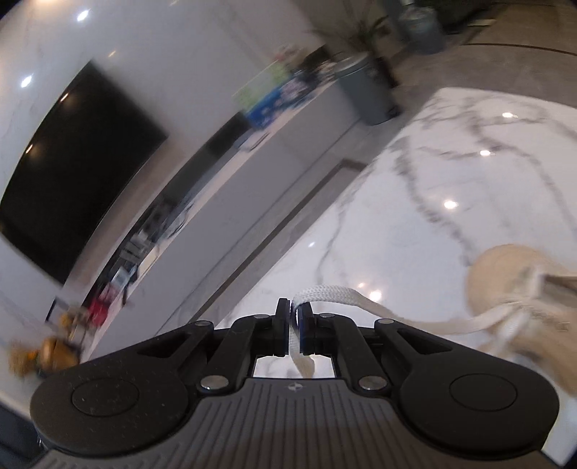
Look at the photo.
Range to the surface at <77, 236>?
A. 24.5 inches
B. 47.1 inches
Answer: B. 47.1 inches
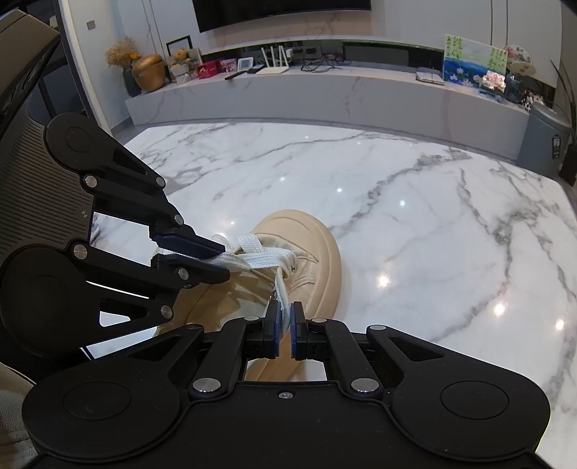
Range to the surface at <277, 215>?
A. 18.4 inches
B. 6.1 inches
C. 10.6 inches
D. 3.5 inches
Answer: C. 10.6 inches
